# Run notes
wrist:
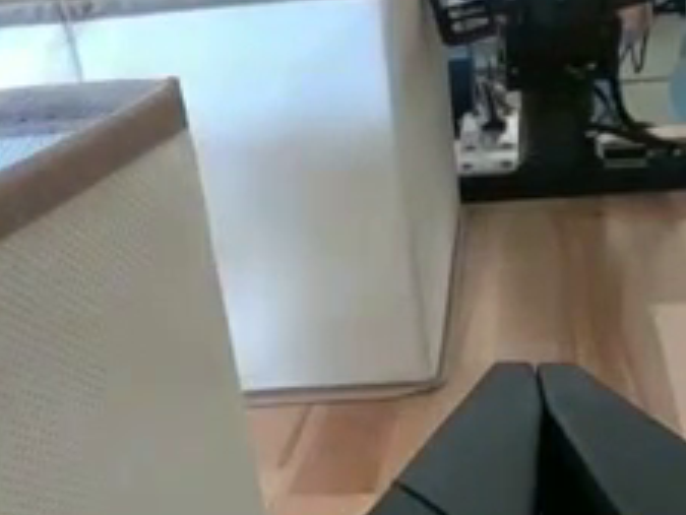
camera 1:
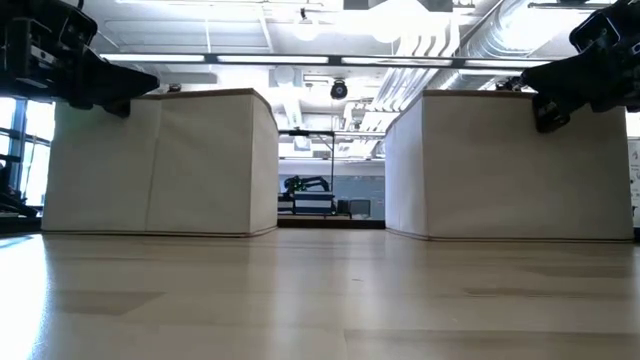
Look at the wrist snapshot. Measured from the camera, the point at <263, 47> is 43.7 centimeters away.
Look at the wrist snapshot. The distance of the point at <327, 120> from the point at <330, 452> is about 15.3 centimeters.
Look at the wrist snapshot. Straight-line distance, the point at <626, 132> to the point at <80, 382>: 63.6 centimeters.
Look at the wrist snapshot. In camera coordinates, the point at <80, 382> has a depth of 17.4 centimeters.
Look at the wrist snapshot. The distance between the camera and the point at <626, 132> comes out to 74.1 centimeters.
